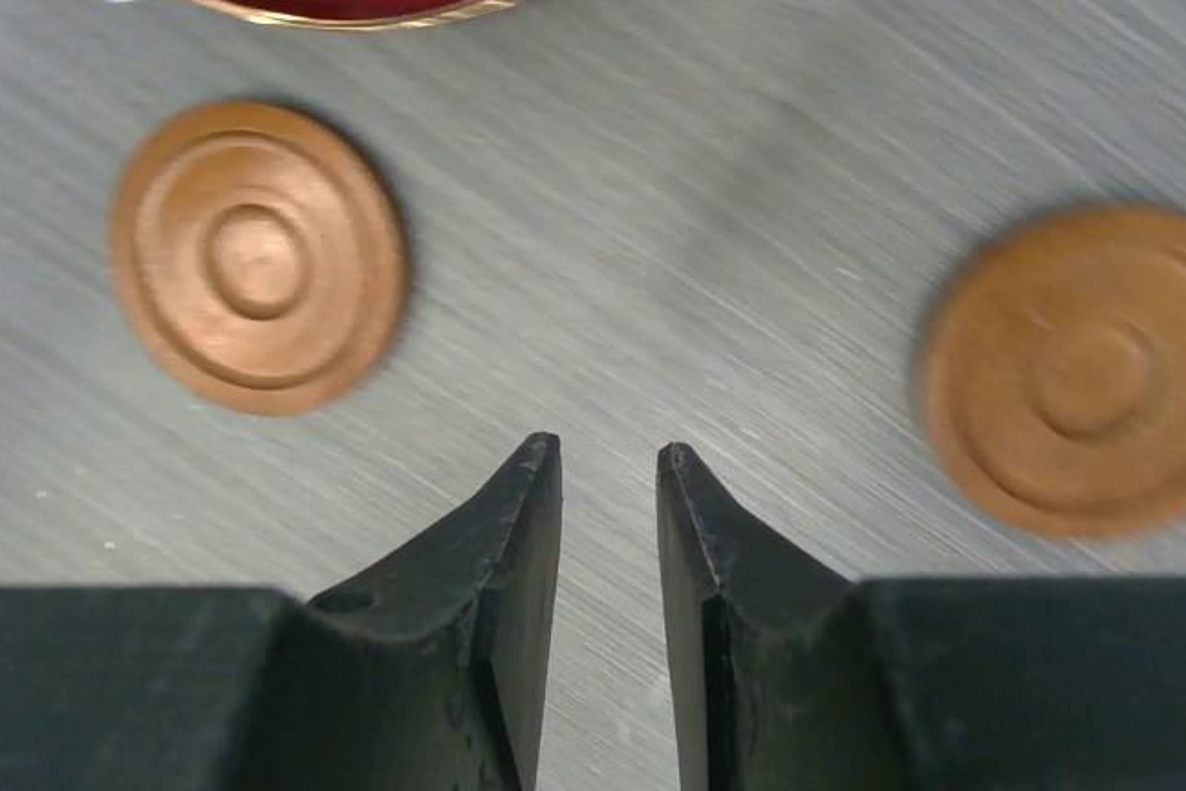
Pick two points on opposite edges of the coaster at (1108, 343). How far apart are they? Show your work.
Real size ≈ 10.8 cm
Opposite edges: (1105, 205), (1105, 535)
Size in pixels = 535 − 205 = 330 px
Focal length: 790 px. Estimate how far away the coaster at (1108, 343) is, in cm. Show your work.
Depth = focal length × real size / size in pixels = 790 × 10.8 / 330 = 25.9 cm
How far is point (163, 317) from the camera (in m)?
0.287
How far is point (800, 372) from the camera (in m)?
0.271
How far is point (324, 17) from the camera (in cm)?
23.8
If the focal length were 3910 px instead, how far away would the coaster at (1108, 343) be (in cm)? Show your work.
Depth = focal length × real size / size in pixels = 3910 × 10.8 / 330 = 128.0 cm
